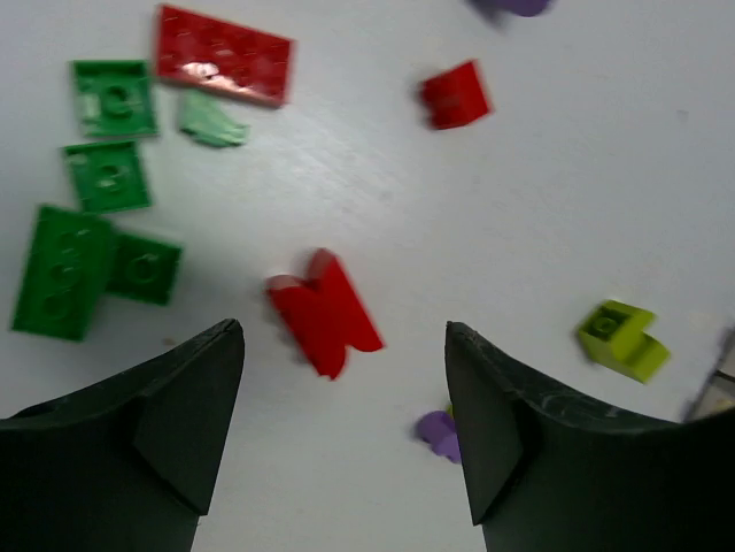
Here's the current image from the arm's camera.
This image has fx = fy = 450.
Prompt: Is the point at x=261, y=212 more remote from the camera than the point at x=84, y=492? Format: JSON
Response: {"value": true}

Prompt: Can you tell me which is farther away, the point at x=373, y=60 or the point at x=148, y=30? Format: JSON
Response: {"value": "point at x=373, y=60"}

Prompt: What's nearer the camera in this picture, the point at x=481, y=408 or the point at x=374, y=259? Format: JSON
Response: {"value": "point at x=481, y=408"}

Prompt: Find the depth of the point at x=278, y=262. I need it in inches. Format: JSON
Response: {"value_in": 11.3}

